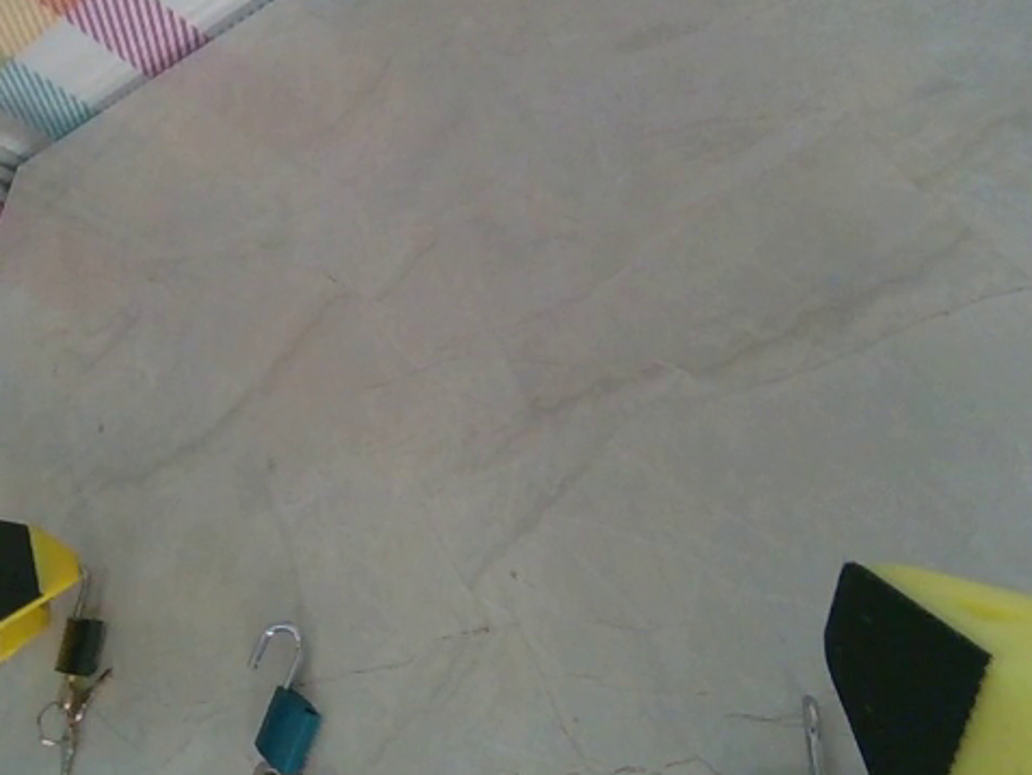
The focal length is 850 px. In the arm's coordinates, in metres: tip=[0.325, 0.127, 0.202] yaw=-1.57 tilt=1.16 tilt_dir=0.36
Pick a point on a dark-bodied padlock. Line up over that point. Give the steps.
Dark-bodied padlock: pixel (288, 730)
Spot straight below the gripper: (886, 737)
Gap right in the image ≈ -0.212 m
Gap up in the image ≈ 0.015 m
Image right, in the arm's axes = (cos(yaw), sin(yaw)) = (cos(-1.57), sin(-1.57)) = (0.001, -1.000)
Image up, in the arm's axes = (-sin(yaw), cos(yaw)) = (1.000, 0.001)
Move = gap right × image right + gap up × image up = -0.212 × (0.001, -1.000) + 0.015 × (1.000, 0.001) = (0.015, 0.212) m
Target = tip + move = (0.325, 0.127) + (0.015, 0.212) = (0.340, 0.339) m
Distance to move = √(0.015² + 0.212²) = 0.213 m
Already lined up (within 0.02 m)? 0.213 ≥ 0.02, so no
